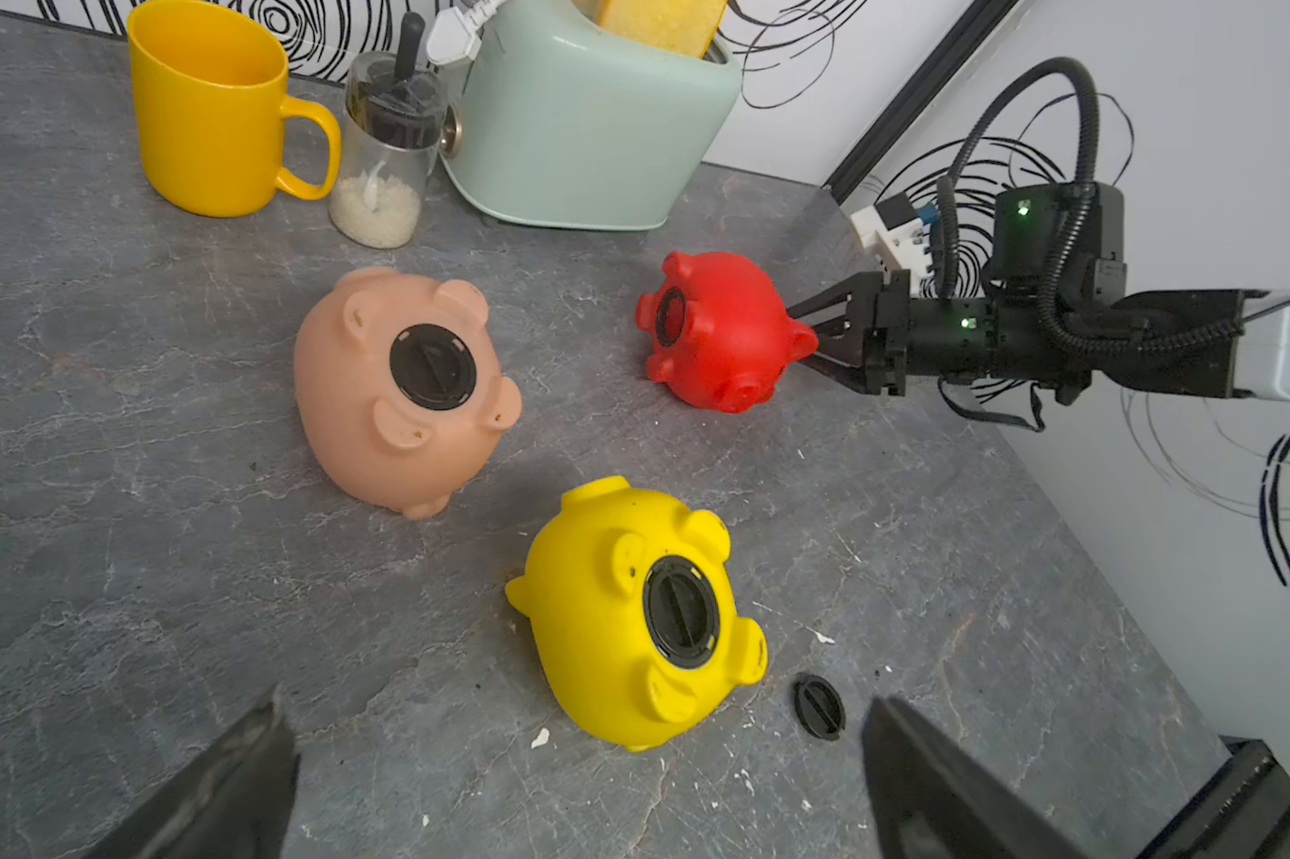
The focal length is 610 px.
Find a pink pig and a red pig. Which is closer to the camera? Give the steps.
Pink pig: at (404, 390), depth ≈ 28.5 cm
Red pig: at (720, 328), depth ≈ 44.0 cm
Comparison: 28.5 < 44.0
Closer to the camera: pink pig
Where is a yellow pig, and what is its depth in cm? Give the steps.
Pixel: (640, 614)
Endpoints: (539, 655), (727, 564)
Span in pixels = √((727 - 539)² + (655 - 564)²) = 209 px
Actual span ≈ 10.0 cm
Distance from the camera = focal length · actual span / span in pixels = 610 · 10.0 / 209 = 29.2 cm
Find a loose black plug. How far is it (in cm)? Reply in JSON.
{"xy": [820, 705], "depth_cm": 39.0}
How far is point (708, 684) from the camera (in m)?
0.272
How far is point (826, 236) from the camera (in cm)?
79.4
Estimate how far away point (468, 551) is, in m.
0.354
